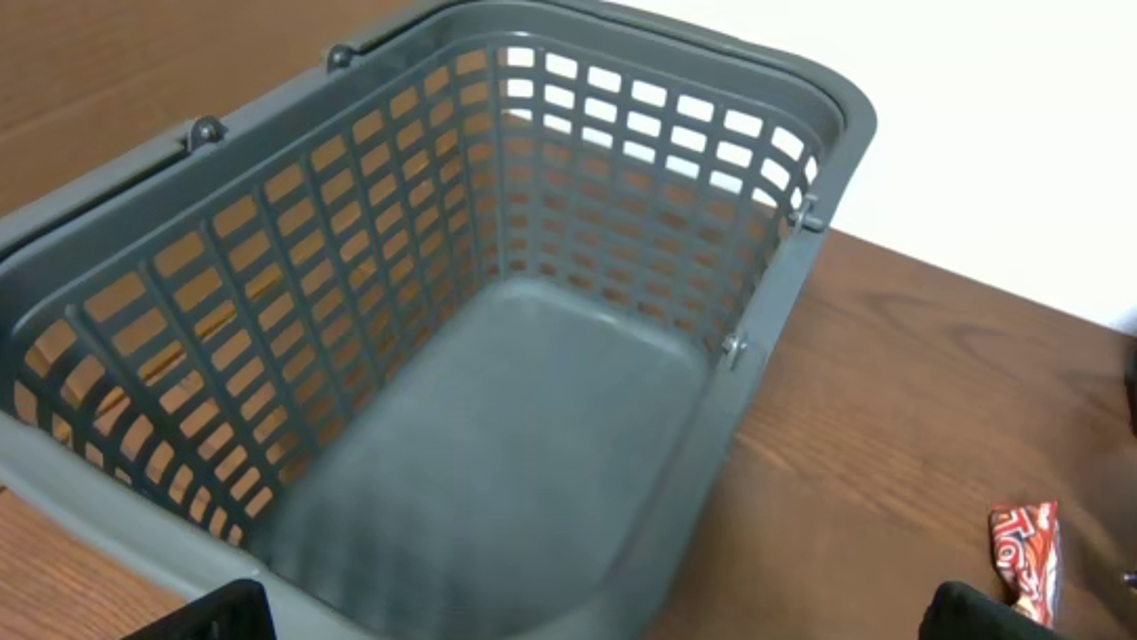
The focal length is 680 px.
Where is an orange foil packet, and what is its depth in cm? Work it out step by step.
Position in the image: (1022, 525)
Opposite edges: (997, 567), (1060, 563)
Apparent size = √((1060 - 997)² + (567 - 563)²) = 63 px
Physical size ≈ 4.4 cm
Depth = focal length · physical size / apparent size = 680 · 4.4 / 63 = 47.5 cm
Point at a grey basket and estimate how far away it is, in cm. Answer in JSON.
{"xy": [380, 326], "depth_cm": 51.4}
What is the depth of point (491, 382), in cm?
57.1
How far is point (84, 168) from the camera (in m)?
0.472
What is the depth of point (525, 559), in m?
0.474
